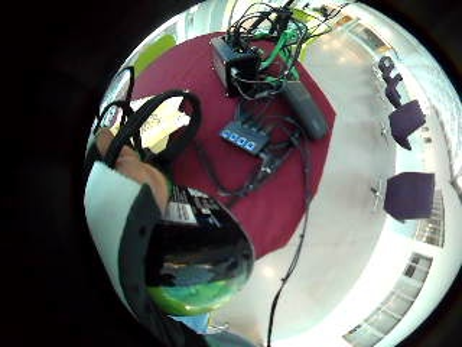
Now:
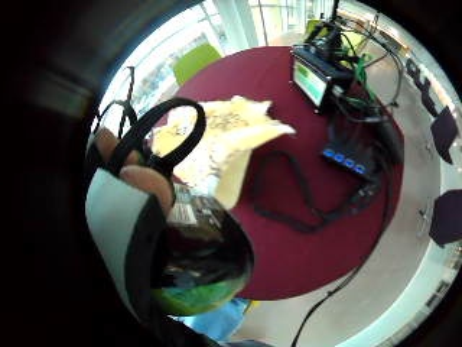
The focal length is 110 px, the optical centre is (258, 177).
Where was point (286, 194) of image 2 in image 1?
[192, 174]
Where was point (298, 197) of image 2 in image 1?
[202, 176]
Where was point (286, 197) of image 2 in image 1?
[192, 177]
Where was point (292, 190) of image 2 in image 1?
[196, 170]
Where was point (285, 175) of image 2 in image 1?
[189, 158]
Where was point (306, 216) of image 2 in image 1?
[212, 193]
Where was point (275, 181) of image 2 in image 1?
[181, 164]
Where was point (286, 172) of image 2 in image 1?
[190, 155]
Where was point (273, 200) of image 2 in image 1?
[182, 180]
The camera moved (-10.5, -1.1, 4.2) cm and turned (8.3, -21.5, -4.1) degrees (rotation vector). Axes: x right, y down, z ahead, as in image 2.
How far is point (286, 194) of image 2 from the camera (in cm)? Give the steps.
Same point in image 1: (192, 174)
Lens distortion: too large to triangulate
Depth by eye ≈ 19.8 cm
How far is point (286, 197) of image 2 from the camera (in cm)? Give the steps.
Same point in image 1: (192, 177)
Lens distortion: too large to triangulate
Depth by eye ≈ 19.8 cm
